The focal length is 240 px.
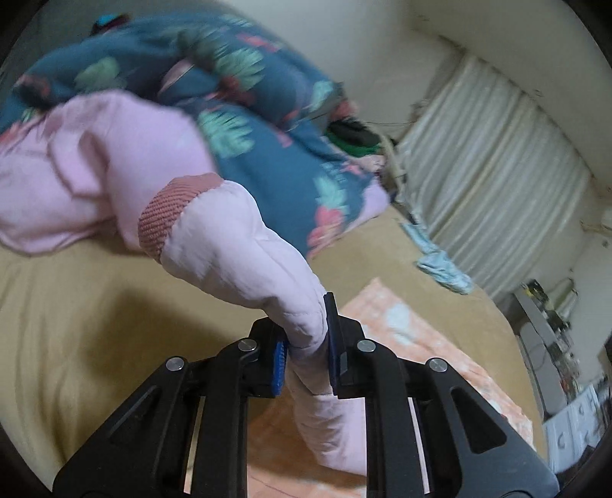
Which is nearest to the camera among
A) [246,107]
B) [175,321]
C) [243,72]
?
[175,321]

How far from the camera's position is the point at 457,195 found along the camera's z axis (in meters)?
2.141

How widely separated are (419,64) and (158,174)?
10.234ft

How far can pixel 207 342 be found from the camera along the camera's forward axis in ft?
0.924

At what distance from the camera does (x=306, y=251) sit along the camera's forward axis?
0.464 meters

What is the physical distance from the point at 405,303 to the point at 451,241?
85.05 inches

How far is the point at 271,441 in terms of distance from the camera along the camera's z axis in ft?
0.673

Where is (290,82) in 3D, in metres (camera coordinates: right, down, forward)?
(-0.034, -0.361, 0.437)

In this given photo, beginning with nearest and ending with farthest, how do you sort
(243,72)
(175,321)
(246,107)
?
(175,321)
(243,72)
(246,107)

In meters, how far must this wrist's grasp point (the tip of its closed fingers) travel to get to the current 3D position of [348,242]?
0.650

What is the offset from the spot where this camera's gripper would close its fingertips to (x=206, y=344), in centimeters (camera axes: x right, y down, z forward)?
(-13.4, 10.2, 14.8)

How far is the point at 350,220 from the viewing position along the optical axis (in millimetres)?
624

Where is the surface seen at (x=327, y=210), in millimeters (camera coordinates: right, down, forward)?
(47, -72, 506)

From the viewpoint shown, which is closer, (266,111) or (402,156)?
(266,111)

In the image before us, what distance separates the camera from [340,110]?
1.683 metres

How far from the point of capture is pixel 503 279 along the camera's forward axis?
80.54 inches

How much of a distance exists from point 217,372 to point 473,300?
1.421m

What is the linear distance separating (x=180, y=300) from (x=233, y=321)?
0.087 m

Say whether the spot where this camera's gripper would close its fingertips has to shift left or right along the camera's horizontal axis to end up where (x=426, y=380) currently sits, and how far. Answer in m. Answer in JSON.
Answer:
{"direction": "right", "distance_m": 0.038}

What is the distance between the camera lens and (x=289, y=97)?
0.457m

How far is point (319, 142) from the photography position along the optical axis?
2.638 feet

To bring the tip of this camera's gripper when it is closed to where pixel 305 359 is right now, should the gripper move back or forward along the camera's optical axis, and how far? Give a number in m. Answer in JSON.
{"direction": "back", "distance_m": 0.044}

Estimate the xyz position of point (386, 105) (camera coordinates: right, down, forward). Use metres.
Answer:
(0.958, -1.631, 2.315)

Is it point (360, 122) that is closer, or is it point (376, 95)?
point (360, 122)
